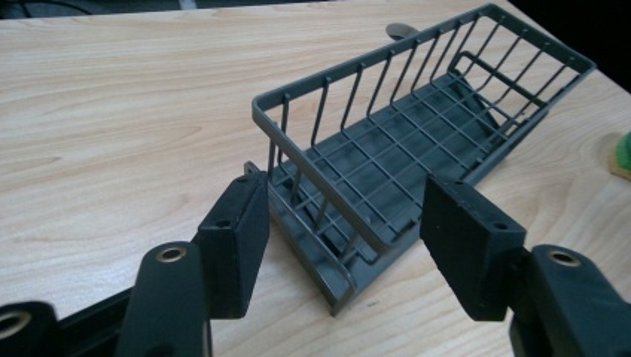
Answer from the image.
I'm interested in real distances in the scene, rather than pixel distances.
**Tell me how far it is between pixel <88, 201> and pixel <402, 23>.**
Approximately 40.4 cm

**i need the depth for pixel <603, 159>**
Approximately 33.2 cm

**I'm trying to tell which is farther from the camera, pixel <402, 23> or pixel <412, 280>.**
Pixel <402, 23>

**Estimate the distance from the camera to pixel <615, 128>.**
Approximately 36.8 cm

